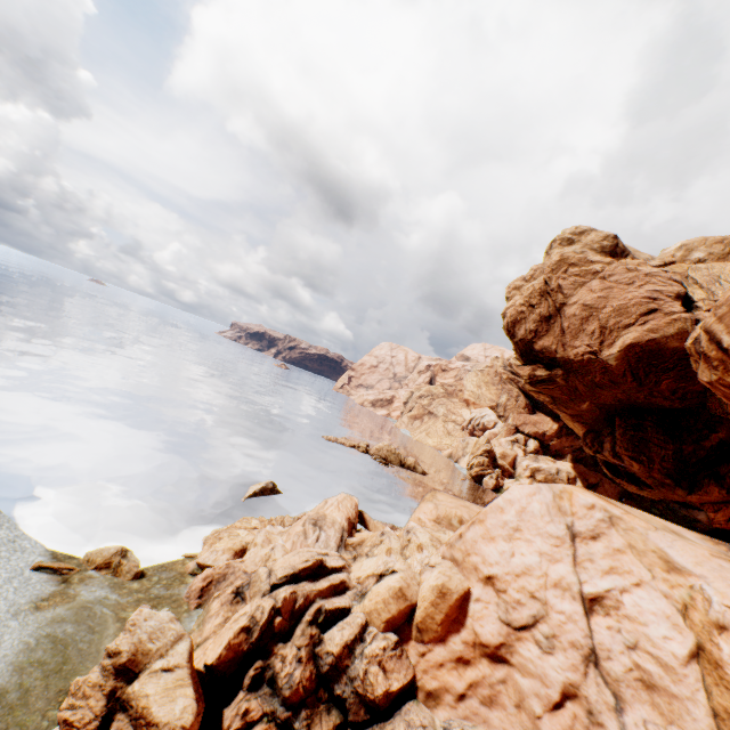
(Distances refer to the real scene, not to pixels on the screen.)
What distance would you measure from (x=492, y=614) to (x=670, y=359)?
3168 cm

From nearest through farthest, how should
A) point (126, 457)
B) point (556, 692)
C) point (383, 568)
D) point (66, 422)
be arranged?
point (556, 692) → point (383, 568) → point (126, 457) → point (66, 422)

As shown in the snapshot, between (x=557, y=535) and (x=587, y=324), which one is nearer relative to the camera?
(x=557, y=535)

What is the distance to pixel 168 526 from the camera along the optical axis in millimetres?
20625

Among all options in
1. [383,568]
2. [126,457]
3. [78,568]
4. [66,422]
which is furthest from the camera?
[66,422]

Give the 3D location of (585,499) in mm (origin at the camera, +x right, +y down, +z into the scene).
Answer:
(7011, 4257, 11594)

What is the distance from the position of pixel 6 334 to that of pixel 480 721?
6356 centimetres

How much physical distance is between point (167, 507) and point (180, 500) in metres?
1.37

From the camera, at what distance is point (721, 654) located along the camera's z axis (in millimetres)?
8117

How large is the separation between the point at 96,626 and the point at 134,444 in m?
19.6

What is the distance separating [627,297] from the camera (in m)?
33.8

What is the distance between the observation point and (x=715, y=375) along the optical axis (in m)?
10.4

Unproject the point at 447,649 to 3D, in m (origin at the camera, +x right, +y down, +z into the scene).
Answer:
(2.58, 8.88, 11.39)

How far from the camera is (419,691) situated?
11.3 m

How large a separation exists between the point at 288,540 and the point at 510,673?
30.1 ft

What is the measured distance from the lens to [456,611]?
1154 centimetres

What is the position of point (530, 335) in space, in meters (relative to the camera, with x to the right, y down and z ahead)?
(18.91, -3.31, 41.59)

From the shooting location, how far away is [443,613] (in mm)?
11445

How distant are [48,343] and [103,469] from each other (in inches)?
1537

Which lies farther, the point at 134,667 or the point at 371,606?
the point at 371,606

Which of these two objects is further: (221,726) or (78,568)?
(78,568)

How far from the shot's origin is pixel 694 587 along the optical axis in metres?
9.04

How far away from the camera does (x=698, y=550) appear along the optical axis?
978cm
